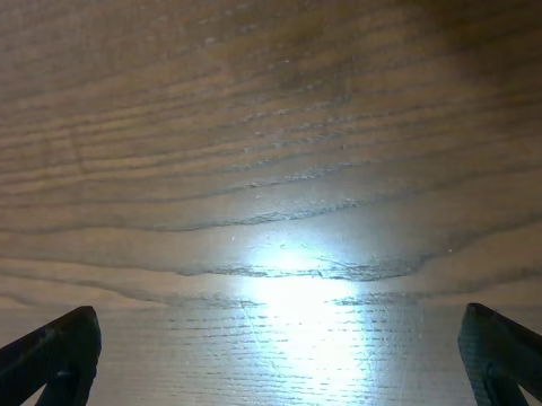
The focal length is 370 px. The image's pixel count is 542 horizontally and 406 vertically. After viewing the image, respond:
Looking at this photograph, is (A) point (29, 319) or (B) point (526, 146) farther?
(A) point (29, 319)

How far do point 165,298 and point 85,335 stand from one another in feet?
0.409

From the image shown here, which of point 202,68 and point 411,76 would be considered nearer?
point 411,76

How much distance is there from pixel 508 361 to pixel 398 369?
0.125 meters

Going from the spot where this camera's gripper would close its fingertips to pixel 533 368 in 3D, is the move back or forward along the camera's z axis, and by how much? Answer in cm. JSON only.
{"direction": "back", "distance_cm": 2.9}

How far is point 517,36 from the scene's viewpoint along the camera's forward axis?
131mm

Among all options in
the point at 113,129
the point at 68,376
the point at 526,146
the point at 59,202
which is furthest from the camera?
the point at 59,202

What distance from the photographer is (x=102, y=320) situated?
0.231m

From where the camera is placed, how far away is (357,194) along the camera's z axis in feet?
0.539

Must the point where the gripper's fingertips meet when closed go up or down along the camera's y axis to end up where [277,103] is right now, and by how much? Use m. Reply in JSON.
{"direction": "up", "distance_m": 0.079}

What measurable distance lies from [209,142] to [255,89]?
34mm

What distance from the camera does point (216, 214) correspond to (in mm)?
187

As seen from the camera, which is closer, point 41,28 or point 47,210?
point 41,28

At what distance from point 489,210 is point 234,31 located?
133 millimetres

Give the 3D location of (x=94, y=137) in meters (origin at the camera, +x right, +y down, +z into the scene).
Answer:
(-0.093, -0.035, 0.193)

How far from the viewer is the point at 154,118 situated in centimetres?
18.0

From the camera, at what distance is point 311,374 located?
0.200 m

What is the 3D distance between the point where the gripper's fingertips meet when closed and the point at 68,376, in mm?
50

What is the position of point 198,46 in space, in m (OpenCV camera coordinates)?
(-0.033, -0.070, 0.164)

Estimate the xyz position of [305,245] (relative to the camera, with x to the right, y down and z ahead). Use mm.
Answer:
(17, 21, 179)

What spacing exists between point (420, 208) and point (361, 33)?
7.7 cm

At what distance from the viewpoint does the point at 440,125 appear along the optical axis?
147mm

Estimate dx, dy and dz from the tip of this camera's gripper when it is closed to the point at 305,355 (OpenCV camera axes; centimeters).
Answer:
(1.7, 4.8, 10.3)

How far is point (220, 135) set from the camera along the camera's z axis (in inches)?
6.83

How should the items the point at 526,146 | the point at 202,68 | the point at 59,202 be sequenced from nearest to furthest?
the point at 526,146, the point at 202,68, the point at 59,202

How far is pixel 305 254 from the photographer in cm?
18.0

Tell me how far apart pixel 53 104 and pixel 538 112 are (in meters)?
0.225
